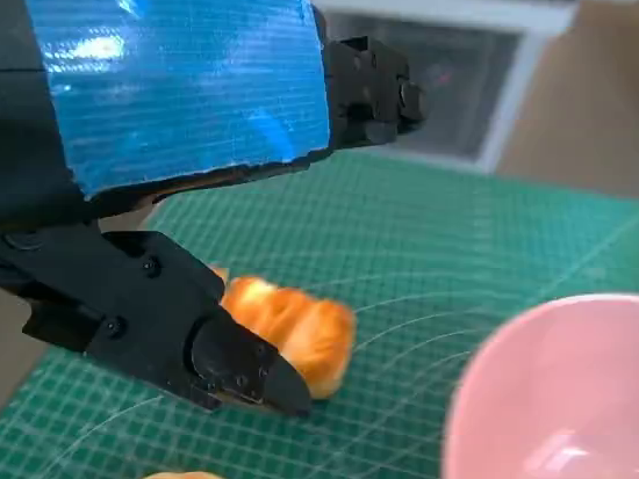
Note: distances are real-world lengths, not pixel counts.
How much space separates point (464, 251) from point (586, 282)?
0.094 m

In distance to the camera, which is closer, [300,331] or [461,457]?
[461,457]

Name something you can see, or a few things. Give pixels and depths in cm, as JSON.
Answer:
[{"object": "loaf", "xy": [289, 331], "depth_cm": 25.7}]

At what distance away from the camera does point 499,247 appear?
1.193 ft

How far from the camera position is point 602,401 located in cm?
23.0

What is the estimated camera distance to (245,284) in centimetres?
27.8

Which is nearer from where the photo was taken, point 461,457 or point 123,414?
point 461,457

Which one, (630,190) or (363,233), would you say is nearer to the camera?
(363,233)

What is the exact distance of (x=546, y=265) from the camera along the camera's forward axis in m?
0.353

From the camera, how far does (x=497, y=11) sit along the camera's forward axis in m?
0.846

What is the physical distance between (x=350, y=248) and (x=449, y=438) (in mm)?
207

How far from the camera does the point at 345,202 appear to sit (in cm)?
39.3

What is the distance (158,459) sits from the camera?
0.789 feet

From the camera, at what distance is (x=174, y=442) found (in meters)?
0.247

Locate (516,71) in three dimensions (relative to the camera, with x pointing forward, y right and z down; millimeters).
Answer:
(993, 439, -376)

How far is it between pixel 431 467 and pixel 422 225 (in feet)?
0.627

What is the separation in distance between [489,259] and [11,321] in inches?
13.22

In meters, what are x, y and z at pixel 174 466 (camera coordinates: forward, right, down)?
(0.238, -0.075, 0.118)
